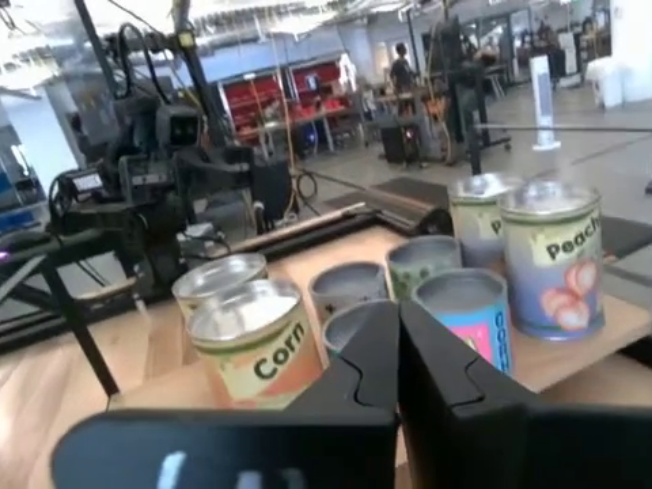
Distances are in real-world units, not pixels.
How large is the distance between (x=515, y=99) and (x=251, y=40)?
316.6 cm

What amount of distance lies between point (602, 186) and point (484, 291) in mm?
3649

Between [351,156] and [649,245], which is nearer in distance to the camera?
[649,245]

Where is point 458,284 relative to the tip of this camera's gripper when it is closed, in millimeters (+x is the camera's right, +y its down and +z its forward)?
(81, 10, 208)

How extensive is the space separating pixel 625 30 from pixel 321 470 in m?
5.934

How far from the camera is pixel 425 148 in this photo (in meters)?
5.416

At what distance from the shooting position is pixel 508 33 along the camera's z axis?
4.824 m

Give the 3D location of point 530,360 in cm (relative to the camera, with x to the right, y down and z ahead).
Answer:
(14.4, 8.2, 30.2)

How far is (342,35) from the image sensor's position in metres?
5.162

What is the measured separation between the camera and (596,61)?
4.737 m

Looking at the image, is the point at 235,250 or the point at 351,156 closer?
the point at 235,250

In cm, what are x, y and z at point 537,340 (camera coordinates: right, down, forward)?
(15.7, 7.1, 31.8)

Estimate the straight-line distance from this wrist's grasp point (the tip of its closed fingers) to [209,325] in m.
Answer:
0.168

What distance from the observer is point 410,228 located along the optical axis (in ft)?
2.326

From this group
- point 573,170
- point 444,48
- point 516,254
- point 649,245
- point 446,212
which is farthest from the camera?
point 444,48

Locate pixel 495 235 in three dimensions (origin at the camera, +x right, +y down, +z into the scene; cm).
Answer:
(13.8, -0.7, 35.2)

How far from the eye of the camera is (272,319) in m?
0.239

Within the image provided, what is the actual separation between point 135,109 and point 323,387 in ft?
2.034

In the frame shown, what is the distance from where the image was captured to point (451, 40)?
4.813 meters

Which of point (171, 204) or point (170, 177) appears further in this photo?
point (171, 204)

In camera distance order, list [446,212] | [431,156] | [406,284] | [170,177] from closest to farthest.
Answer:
1. [406,284]
2. [170,177]
3. [446,212]
4. [431,156]

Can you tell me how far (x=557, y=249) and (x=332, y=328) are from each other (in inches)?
6.30

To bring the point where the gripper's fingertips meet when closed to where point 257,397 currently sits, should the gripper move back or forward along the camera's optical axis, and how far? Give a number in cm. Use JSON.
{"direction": "forward", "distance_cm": 13.5}

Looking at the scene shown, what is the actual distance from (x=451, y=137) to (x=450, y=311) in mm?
5314

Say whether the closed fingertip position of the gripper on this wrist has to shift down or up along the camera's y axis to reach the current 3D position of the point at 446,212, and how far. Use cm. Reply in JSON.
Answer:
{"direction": "up", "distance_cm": 7.0}

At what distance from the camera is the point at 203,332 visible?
24.5 centimetres

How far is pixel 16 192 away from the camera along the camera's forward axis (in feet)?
15.542
